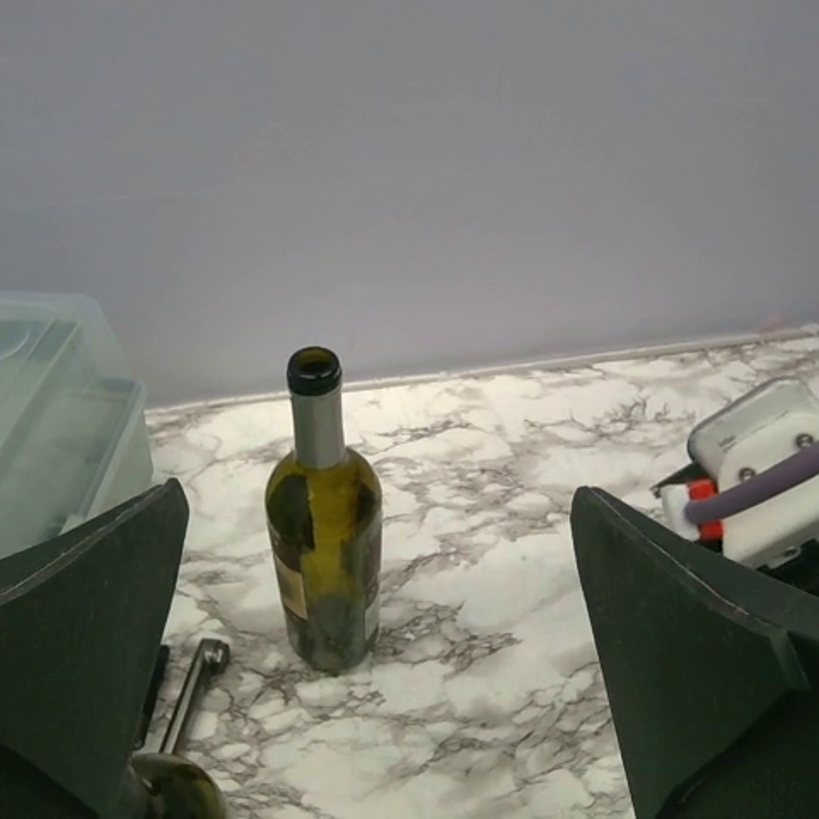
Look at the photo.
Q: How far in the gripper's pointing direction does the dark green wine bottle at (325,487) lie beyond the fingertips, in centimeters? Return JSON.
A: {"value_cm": 14.1}
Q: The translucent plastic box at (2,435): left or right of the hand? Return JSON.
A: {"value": "left"}
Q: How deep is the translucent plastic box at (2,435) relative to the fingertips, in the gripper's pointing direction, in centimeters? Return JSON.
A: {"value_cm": 17.9}
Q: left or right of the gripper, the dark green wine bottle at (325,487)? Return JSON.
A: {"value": "left"}
